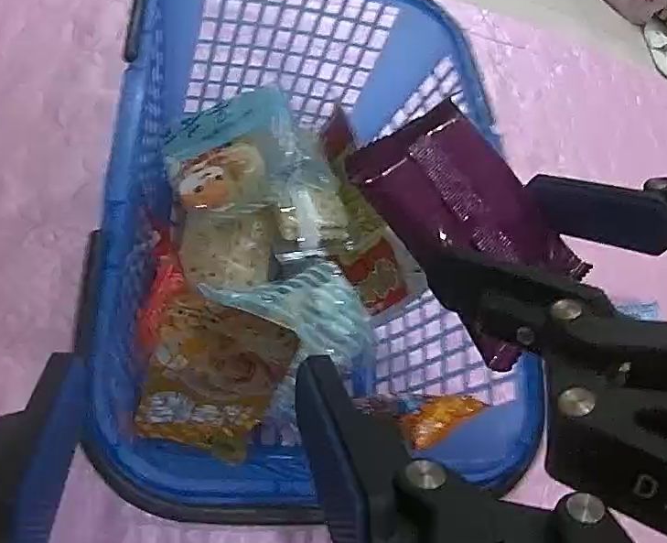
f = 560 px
* **the surface at 173,109 → the surface at 511,328 length:** 27.7 cm
* **estimated depth of the surface at 29,119:** 31.6 cm
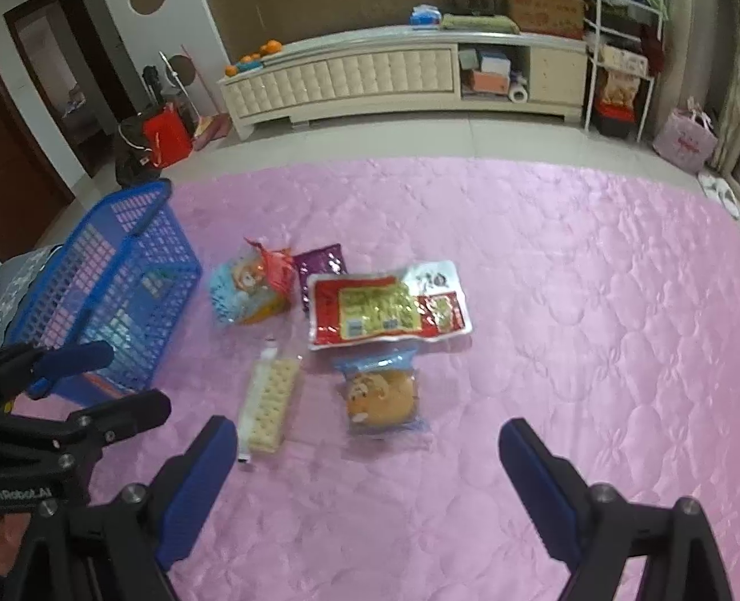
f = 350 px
* **the surface at 558,177 → the surface at 355,356 length:** 35.9 cm
* **estimated depth of the surface at 352,51:** 124.2 cm
